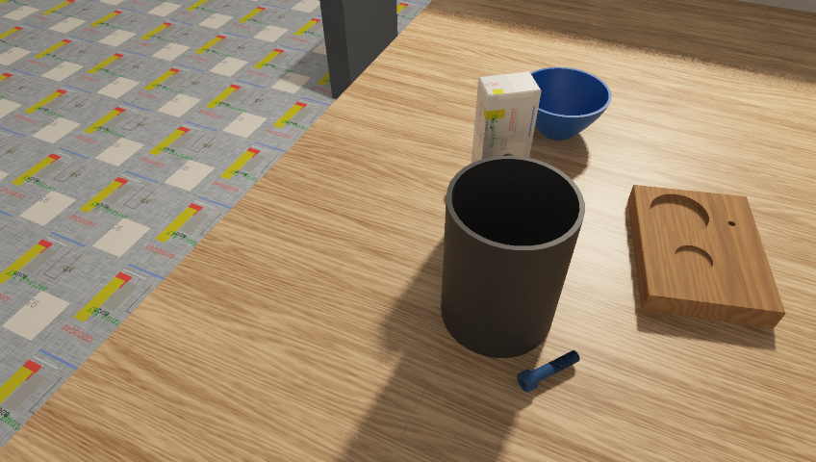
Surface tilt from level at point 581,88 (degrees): 64
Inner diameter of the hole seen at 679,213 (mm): 43
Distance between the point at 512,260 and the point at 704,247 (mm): 192
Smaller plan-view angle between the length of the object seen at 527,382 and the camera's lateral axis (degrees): 27
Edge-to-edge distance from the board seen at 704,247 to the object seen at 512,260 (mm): 61
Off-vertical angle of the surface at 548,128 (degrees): 31
